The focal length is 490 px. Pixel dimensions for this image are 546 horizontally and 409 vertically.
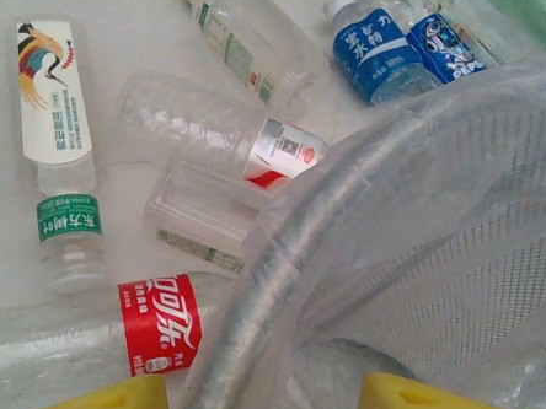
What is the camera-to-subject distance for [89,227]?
12.53 inches

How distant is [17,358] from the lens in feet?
0.897

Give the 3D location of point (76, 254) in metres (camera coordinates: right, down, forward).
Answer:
(-0.129, 0.033, 0.311)

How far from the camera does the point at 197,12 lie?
43.9cm

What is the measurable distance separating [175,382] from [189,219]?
4.33 inches

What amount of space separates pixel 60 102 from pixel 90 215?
0.081 metres

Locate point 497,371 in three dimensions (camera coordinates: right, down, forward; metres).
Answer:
(0.104, 0.077, 0.224)

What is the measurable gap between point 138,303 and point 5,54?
0.870 feet

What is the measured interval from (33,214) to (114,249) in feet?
0.216

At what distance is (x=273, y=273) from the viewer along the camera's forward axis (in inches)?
3.55

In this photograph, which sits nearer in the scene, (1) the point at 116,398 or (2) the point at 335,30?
(1) the point at 116,398

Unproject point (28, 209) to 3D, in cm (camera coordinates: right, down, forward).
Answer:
(-18.3, 0.4, 35.4)

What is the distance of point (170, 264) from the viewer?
364 mm

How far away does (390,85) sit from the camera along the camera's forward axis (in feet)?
1.475

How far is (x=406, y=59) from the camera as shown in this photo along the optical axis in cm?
44.4

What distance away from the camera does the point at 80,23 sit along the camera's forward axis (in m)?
0.440

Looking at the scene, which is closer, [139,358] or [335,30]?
[139,358]

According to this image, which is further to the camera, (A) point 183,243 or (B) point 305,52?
(B) point 305,52

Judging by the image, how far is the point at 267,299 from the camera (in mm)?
88

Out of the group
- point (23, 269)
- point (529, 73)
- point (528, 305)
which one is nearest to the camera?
point (529, 73)

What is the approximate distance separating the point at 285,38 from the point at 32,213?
25.2 cm

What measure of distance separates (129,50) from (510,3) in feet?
1.325

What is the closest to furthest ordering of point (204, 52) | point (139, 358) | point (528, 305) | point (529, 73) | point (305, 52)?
point (529, 73)
point (528, 305)
point (139, 358)
point (305, 52)
point (204, 52)
